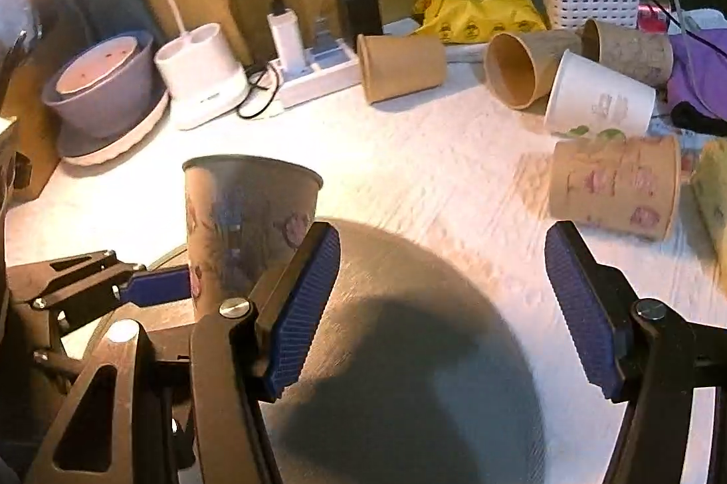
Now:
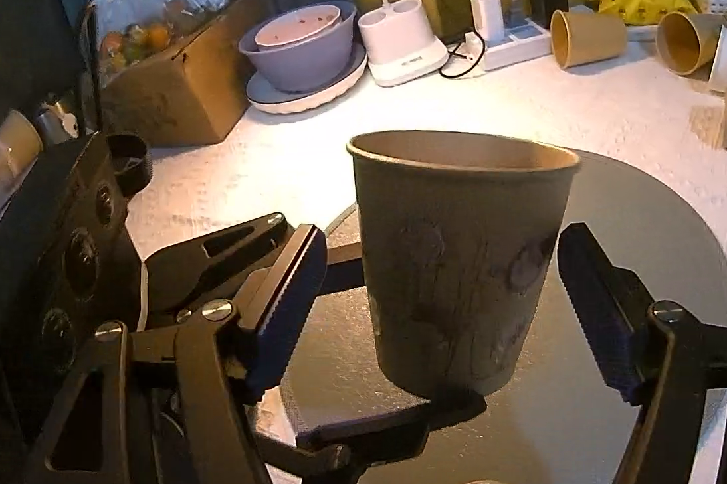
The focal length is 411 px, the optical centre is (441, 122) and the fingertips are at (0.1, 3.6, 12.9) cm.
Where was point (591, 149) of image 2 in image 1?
[375, 222]
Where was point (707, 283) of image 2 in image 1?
[511, 413]
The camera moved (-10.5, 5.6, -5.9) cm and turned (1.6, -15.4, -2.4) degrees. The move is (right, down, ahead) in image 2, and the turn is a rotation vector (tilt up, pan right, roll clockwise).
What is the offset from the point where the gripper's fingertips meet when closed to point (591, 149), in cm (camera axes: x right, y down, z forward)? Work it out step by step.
Match in image 1: (375, 222)
Lens distortion: too large to triangulate
Depth: about 35.1 cm
Right of the camera: about 13.4 cm
Down from the camera: about 2.4 cm
Offset = (right, down, depth) - fingertips = (13.4, 2.4, 35.1) - (0.1, 3.6, 12.9) = (13.3, -1.2, 22.2) cm
Between the fingers? no
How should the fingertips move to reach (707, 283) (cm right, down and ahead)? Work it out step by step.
Match in image 1: (511, 413)
Lens distortion: too large to triangulate
Depth: about 21.3 cm
Right of the camera: about 17.5 cm
Down from the camera: about 10.6 cm
Offset = (right, down, depth) - fingertips = (17.5, 10.6, 21.3) - (0.1, 3.6, 12.9) = (17.4, 7.0, 8.4) cm
Between the fingers? no
